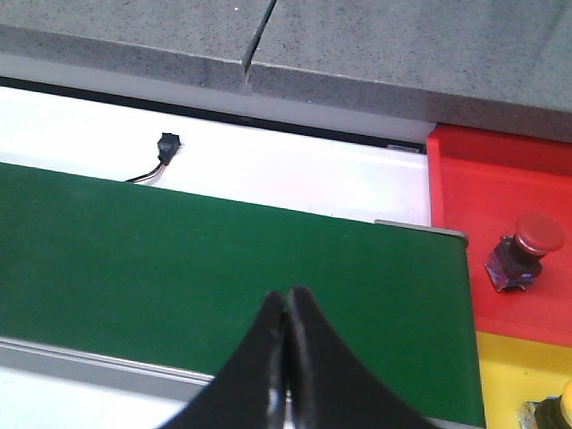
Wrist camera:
Q1. Across and up/down, how far is the yellow tray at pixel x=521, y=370 from where the TCP is pointing? A rough figure will do. Reply in plain English.
A1. To center the yellow tray on the tool axis, the gripper moves 19 cm right and 19 cm down.

Q2. What direction, left or right, puts the gripper in line with the red button? Reply in plain English.
A2. Compared with the jaws, the red button is off to the right.

Q3. Depth estimate for the red button, please. A rough figure will do. Reply in plain English.
A3. The red button lies at roughly 37 cm from the camera.

Q4. Would the hand remain short of the yellow tray following a 40 cm forward move along its axis?
A4. No.

